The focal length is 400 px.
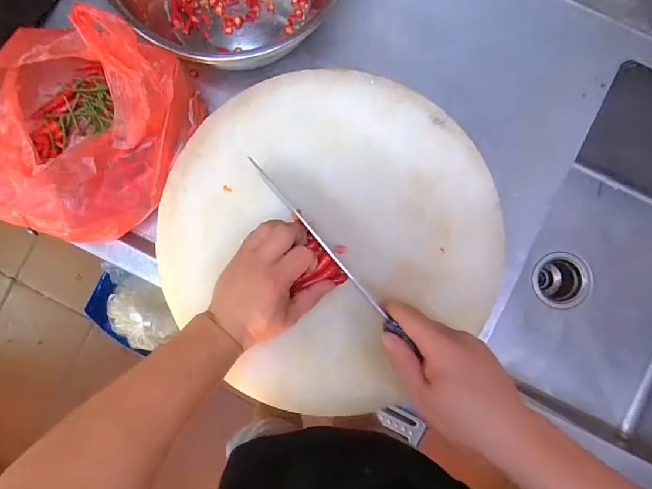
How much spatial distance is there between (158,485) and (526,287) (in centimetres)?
124.9

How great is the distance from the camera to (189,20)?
501 millimetres

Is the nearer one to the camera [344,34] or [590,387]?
[344,34]

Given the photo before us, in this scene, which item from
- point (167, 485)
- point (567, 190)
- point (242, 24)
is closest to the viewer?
point (242, 24)

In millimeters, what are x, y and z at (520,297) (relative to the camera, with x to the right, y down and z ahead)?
(386, 106, 840)

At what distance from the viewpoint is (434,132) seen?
0.473 m

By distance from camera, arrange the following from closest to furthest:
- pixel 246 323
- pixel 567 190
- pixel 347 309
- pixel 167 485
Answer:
pixel 246 323, pixel 347 309, pixel 567 190, pixel 167 485

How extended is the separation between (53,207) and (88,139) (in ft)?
0.277

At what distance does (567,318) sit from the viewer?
843 millimetres

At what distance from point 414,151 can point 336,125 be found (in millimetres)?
96

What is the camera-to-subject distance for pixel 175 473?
1.266m

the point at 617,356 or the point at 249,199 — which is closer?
the point at 249,199

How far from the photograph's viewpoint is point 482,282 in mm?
469

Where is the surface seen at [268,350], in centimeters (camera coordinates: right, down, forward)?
(-6.6, 12.0, 44.7)

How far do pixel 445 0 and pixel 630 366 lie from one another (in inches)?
30.63

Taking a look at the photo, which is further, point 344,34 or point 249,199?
point 344,34

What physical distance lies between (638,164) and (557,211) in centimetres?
15.6

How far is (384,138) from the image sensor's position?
471 millimetres

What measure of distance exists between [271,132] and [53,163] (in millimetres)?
246

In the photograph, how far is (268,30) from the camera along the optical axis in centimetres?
51.7

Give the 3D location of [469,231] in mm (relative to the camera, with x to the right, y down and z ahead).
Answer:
(162, -15, 473)

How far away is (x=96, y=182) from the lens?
43.0 centimetres

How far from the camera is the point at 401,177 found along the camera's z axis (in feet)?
1.551
